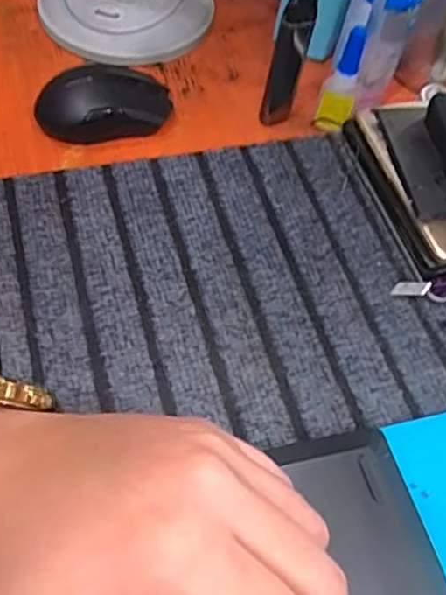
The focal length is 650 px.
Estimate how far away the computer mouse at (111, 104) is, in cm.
49.4
